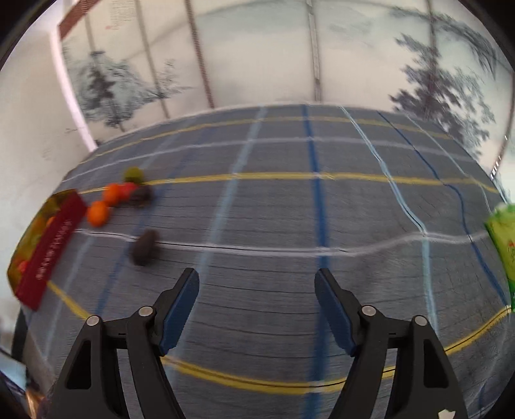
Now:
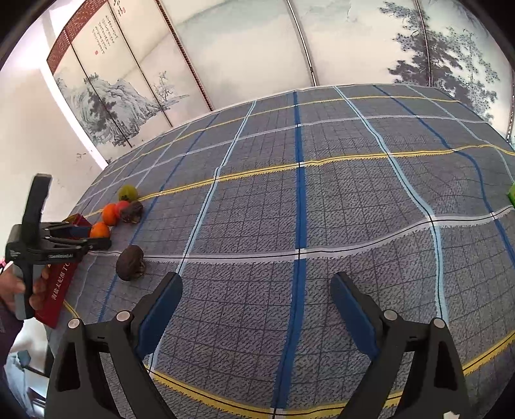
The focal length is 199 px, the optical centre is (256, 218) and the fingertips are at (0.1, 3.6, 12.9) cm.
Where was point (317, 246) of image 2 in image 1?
[336, 246]
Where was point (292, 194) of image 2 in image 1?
[311, 200]
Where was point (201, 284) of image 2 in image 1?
[230, 272]
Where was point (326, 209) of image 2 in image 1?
[342, 216]
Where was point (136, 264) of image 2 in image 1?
[150, 249]
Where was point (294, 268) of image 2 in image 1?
[318, 262]
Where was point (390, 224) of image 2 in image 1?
[392, 234]
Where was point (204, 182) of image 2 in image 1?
[222, 177]
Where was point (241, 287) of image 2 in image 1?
[272, 277]
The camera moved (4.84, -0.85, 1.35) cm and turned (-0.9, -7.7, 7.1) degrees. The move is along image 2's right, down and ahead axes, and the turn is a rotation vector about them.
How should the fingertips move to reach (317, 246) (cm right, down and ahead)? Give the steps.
In image 1: (336, 246)
Lens distortion: too large to triangulate
Estimated depth ~ 13.6 cm
Right of the camera ~ 4.4 cm
Down from the camera ~ 2.0 cm
From the fingertips = (right, down, depth) - fingertips = (4.4, 2.0, 13.6) - (0.1, 3.6, 12.9) = (4.3, -1.6, 0.7) cm
Between the fingers? maybe
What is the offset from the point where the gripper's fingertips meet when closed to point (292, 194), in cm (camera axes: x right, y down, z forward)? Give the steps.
In image 1: (311, 200)
Lens distortion: small
Without the rotation = (311, 200) rotated by (0.9, 7.7, -7.1) degrees = (338, 187)
Disparity in x = 338 - 292 = 46 px
Pixels from centre = 338 - 256 = 82 px
Depth = (focal length * move right - pixels from centre * move ahead) / disparity = (199 * 4.84 - 82 * 1.35) / 46 = (963.16 - 110.7) / 46 = 852.46 / 46 = 18.5 cm
Right of the camera = (x - centre x) * depth / focal length = (292 - 256) * 18.5 / 199 = 3.3 cm
Down from the camera = (y - centre y) * depth / focal length = (194 - 218) * 18.5 / 199 = -2.2 cm
From the fingertips = (right, down, depth) - fingertips = (3.3, -2.2, 18.5) - (0.1, 3.6, 12.9) = (3.2, -5.8, 5.6) cm
Between the fingers? no
